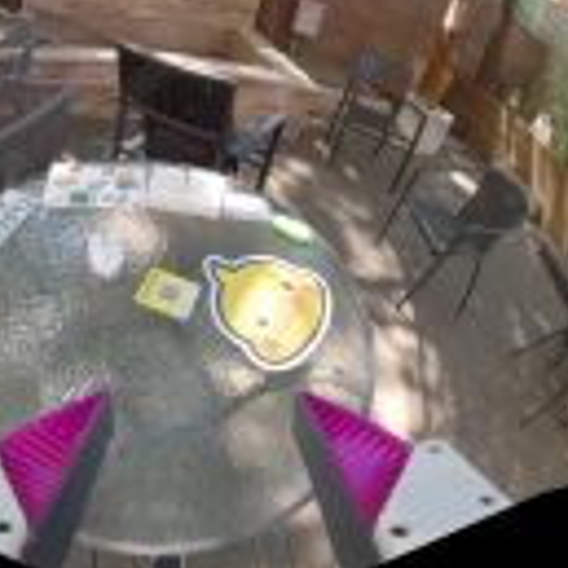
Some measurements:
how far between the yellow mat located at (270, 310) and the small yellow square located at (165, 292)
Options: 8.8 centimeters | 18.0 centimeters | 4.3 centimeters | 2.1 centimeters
18.0 centimeters
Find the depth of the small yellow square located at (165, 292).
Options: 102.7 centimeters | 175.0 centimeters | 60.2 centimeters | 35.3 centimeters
60.2 centimeters
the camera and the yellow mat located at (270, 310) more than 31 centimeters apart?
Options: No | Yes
Yes
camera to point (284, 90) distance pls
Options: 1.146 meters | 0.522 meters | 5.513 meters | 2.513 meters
2.513 meters
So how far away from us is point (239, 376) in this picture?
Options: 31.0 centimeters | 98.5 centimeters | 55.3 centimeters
55.3 centimeters
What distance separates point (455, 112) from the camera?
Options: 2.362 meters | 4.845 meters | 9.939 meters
4.845 meters
